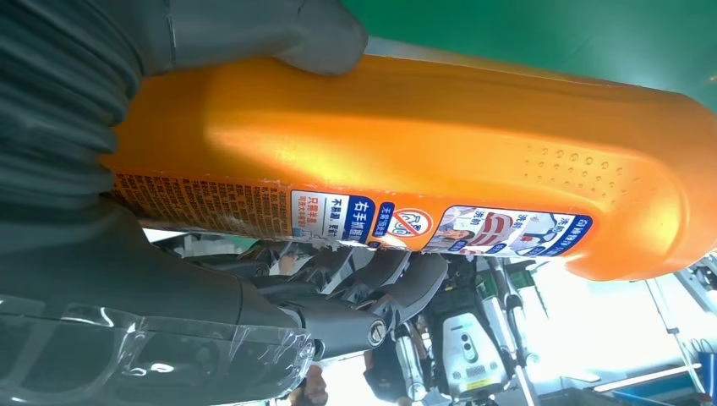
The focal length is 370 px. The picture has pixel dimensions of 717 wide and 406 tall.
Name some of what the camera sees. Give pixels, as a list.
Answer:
- bottle (424, 161)

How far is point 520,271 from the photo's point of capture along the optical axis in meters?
2.312
